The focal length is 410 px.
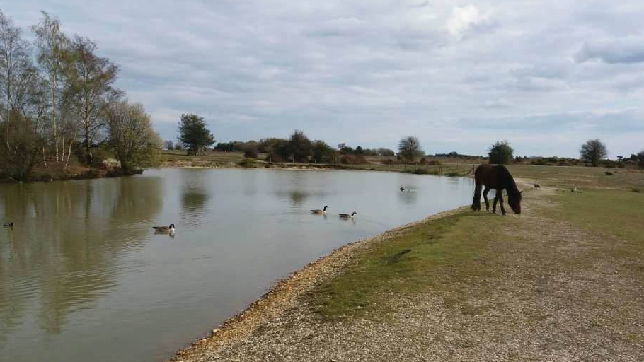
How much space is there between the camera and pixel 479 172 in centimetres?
2073

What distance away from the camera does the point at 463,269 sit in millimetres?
10439

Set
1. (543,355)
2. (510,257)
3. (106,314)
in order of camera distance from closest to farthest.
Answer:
(543,355)
(106,314)
(510,257)

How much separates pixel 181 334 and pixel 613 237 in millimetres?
15087

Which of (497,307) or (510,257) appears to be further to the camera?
(510,257)

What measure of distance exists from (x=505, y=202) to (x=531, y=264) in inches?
639

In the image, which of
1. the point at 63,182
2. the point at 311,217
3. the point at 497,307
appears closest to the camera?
the point at 497,307

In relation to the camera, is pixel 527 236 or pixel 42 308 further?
pixel 527 236

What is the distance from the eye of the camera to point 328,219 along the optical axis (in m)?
25.6

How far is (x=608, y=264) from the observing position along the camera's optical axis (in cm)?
1100

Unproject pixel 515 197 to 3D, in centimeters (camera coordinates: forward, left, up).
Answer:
(1921, -920, -80)

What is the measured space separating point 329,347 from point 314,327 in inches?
42.2

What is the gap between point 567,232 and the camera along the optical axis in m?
15.9

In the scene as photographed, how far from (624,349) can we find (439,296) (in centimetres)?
323

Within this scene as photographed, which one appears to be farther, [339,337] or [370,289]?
[370,289]

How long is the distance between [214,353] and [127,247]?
11.3 m

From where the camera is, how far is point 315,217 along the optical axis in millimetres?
26232

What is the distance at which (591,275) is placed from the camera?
10048 mm

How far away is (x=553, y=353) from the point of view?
6.01m

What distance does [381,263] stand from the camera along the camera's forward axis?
11970 millimetres

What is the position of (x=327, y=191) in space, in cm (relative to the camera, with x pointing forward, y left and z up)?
(4440, -61, -113)

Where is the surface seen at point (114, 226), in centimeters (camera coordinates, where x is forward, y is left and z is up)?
(2086, 1044, -231)

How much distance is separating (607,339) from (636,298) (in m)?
2.68
